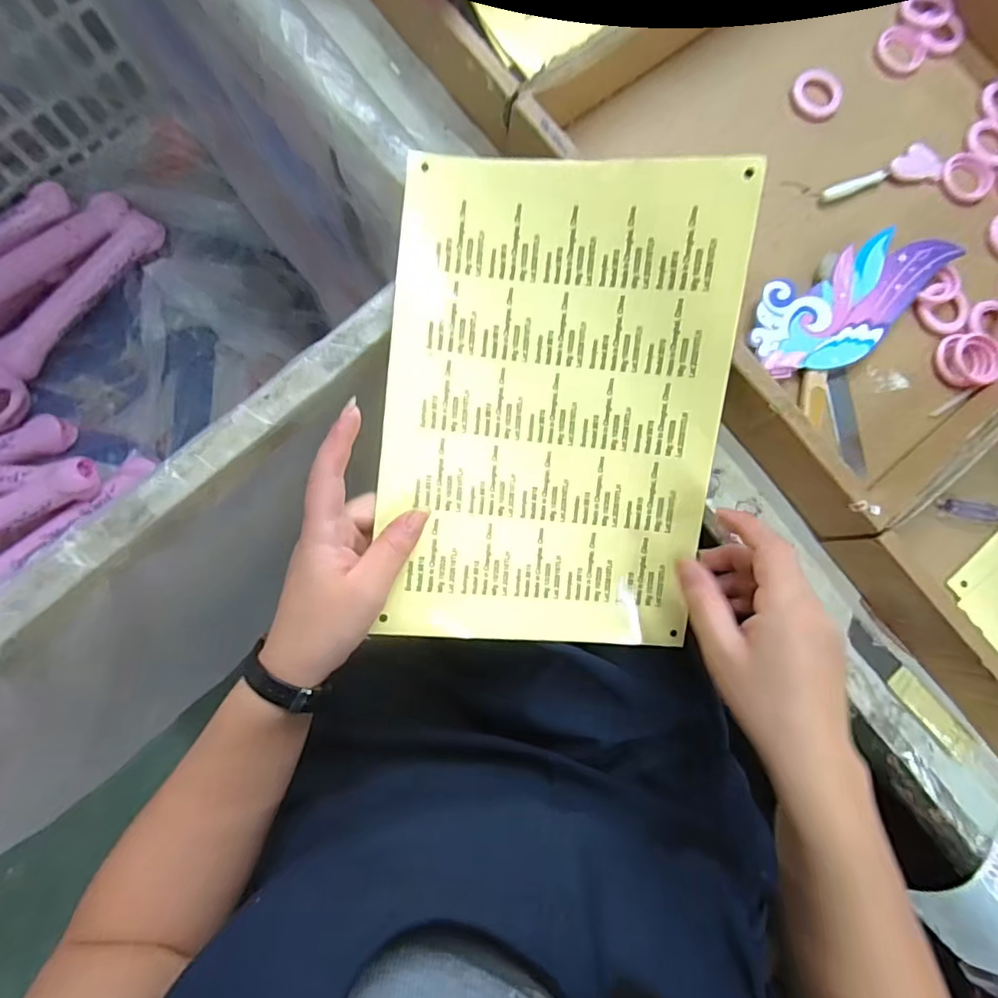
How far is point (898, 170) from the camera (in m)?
0.410
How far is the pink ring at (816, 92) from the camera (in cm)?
41.8
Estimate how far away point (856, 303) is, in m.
0.382
